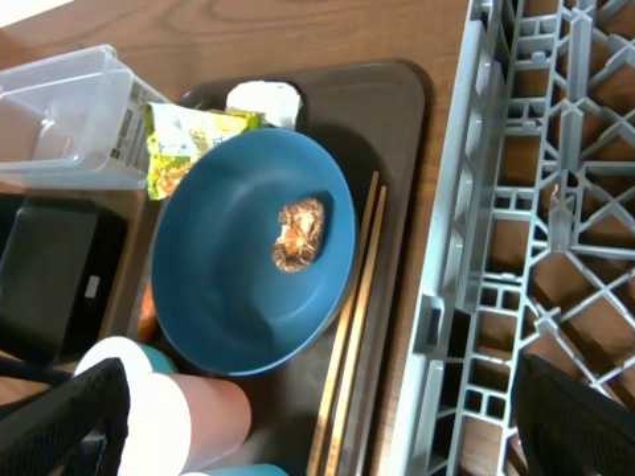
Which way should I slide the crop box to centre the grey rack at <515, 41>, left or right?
right
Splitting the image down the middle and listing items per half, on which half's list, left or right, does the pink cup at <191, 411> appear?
left
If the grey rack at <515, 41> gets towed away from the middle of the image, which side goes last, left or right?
left
